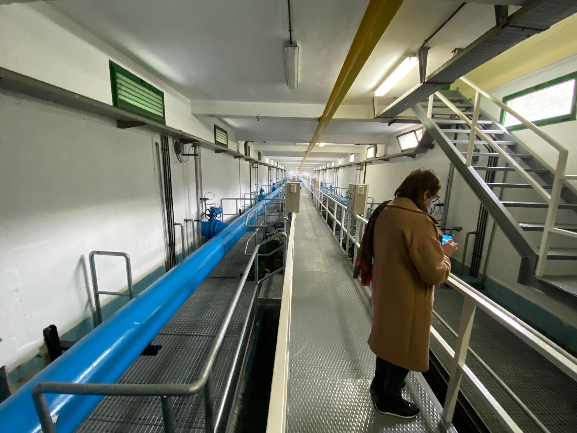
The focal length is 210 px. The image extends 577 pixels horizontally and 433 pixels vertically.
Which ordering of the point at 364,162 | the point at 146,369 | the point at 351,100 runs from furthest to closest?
the point at 364,162 > the point at 351,100 > the point at 146,369

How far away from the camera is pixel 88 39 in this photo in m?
2.21

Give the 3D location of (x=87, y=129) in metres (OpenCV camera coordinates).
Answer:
(-2.25, -0.97, 2.33)

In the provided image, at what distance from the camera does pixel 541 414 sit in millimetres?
1794

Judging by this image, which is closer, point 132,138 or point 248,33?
point 248,33

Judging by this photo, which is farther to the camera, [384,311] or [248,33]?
[248,33]

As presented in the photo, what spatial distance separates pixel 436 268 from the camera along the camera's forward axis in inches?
40.6

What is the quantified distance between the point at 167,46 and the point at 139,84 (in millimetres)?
789

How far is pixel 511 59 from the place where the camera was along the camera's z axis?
3180 mm

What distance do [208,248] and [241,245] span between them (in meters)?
2.45

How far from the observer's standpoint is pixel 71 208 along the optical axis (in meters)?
2.17

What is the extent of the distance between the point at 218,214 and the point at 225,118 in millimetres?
2449

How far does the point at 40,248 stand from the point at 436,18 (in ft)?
14.2

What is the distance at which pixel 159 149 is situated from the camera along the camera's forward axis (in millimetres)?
3555

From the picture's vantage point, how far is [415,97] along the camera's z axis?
3062 mm

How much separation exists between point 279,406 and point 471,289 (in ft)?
4.07

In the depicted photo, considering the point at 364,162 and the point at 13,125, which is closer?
the point at 13,125

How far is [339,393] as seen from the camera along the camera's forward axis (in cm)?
146

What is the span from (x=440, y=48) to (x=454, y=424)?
3.95 m

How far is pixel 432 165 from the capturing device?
5152 millimetres

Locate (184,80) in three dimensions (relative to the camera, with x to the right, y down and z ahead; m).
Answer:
(-1.67, -2.19, 3.33)

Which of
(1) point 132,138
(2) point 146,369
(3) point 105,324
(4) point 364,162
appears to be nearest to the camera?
(3) point 105,324

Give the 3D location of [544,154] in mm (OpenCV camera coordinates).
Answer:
(3663, -889, 2971)
